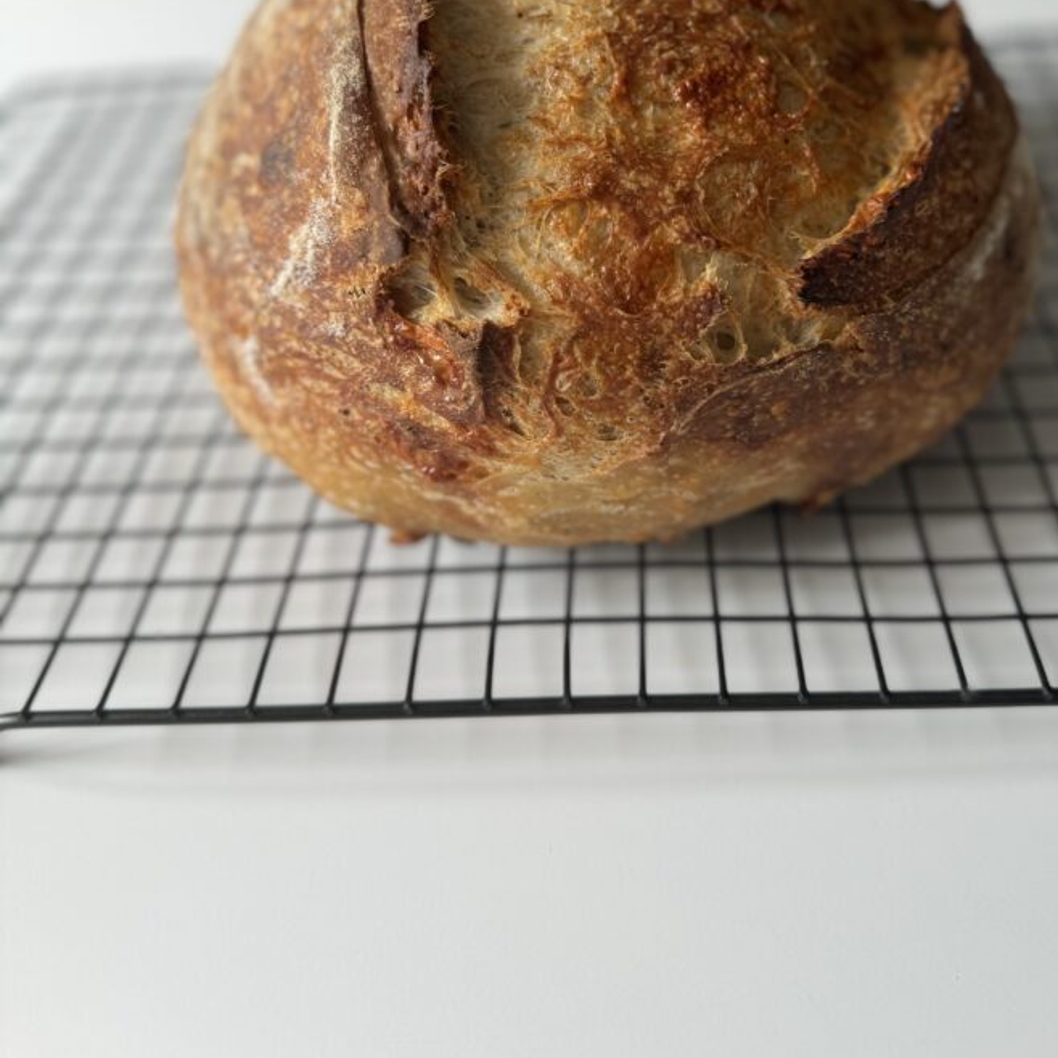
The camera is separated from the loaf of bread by 479 millimeters.
